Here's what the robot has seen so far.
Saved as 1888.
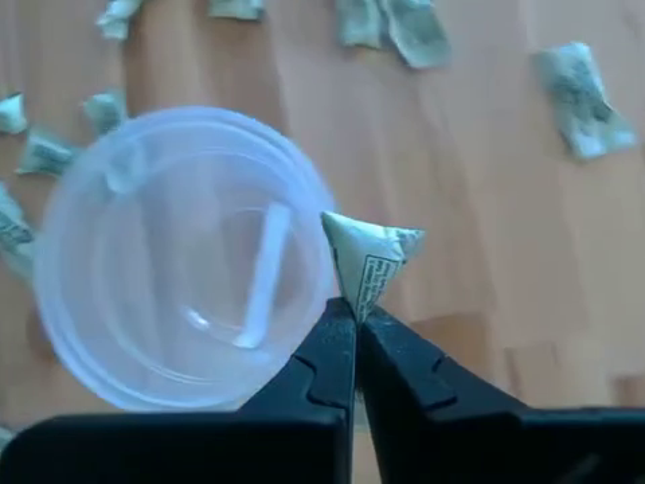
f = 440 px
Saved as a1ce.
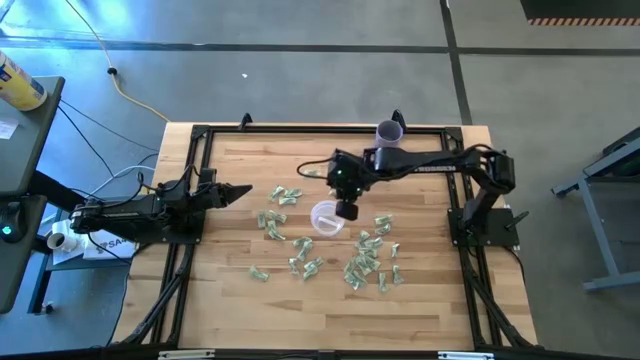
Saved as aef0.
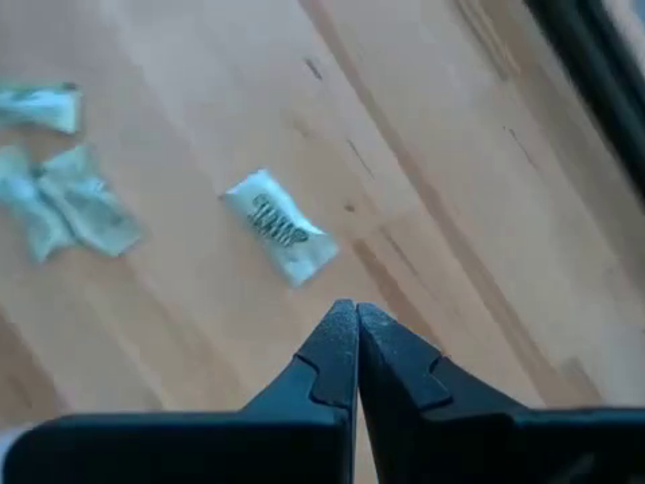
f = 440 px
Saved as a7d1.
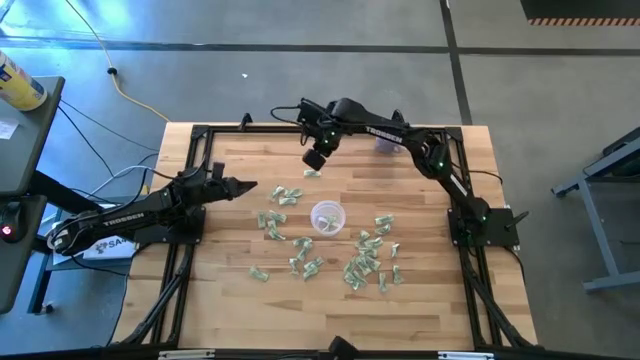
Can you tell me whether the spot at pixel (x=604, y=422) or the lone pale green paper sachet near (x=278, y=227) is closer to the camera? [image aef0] That's the spot at pixel (x=604, y=422).
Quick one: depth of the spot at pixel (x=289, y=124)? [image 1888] Somewhere near 238 millimeters.
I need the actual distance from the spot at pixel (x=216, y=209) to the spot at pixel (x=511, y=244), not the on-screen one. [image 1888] About 156 millimeters.
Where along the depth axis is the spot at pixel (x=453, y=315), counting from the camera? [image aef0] Looks like 235 millimeters.
